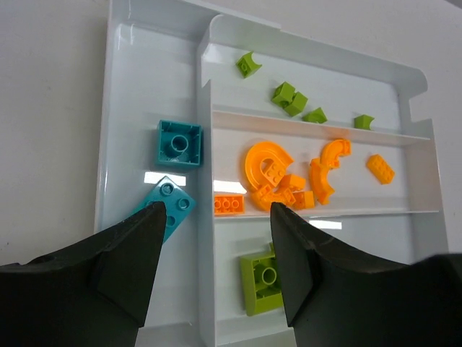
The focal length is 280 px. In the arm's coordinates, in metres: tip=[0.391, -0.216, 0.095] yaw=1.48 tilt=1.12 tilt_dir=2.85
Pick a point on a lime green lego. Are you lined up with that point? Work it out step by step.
Lime green lego: at (258, 270)
Going straight down, the gripper lands at: (191, 215)
Offset right in the image ≈ 0.055 m
Offset up in the image ≈ -0.043 m
Image right, in the arm's axes = (cos(yaw), sin(yaw)) = (cos(1.48), sin(1.48)) = (0.091, 0.996)
Image up, in the arm's axes = (-sin(yaw), cos(yaw)) = (-0.996, 0.091)
Move = offset right × image right + offset up × image up = 0.055 × (0.091, 0.996) + (-0.043) × (-0.996, 0.091) = (0.048, 0.051) m
Goal = tip + move = (0.391, -0.216) + (0.048, 0.051) = (0.439, -0.165) m
Distance to move = √(0.048² + 0.051²) = 0.070 m
Lined up (within 0.02 m)? 0.070 ≥ 0.02, so no
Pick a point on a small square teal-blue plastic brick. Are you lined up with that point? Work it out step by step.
Small square teal-blue plastic brick: at (178, 139)
Going straight down, the gripper lands at: (191, 215)
Offset right in the image ≈ -0.011 m
Offset up in the image ≈ 0.056 m
Image right, in the arm's axes = (cos(yaw), sin(yaw)) = (cos(1.48), sin(1.48)) = (0.091, 0.996)
Image up, in the arm's axes = (-sin(yaw), cos(yaw)) = (-0.996, 0.091)
Move = offset right × image right + offset up × image up = -0.011 × (0.091, 0.996) + 0.056 × (-0.996, 0.091) = (-0.057, -0.006) m
Goal = tip + move = (0.391, -0.216) + (-0.057, -0.006) = (0.334, -0.222) m
Distance to move = √((-0.057)² + (-0.006)²) = 0.057 m
Lined up (within 0.02 m)? 0.057 ≥ 0.02, so no
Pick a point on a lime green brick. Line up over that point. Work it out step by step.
Lime green brick: at (297, 105)
Going straight down, the gripper lands at: (191, 215)
Offset right in the image ≈ 0.098 m
Offset up in the image ≈ 0.102 m
Image right, in the arm's axes = (cos(yaw), sin(yaw)) = (cos(1.48), sin(1.48)) = (0.091, 0.996)
Image up, in the arm's axes = (-sin(yaw), cos(yaw)) = (-0.996, 0.091)
Move = offset right × image right + offset up × image up = 0.098 × (0.091, 0.996) + 0.102 × (-0.996, 0.091) = (-0.093, 0.107) m
Goal = tip + move = (0.391, -0.216) + (-0.093, 0.107) = (0.298, -0.109) m
Distance to move = √((-0.093)² + 0.107²) = 0.142 m
Lined up before moving (within 0.02 m)? 0.142 ≥ 0.02, so no
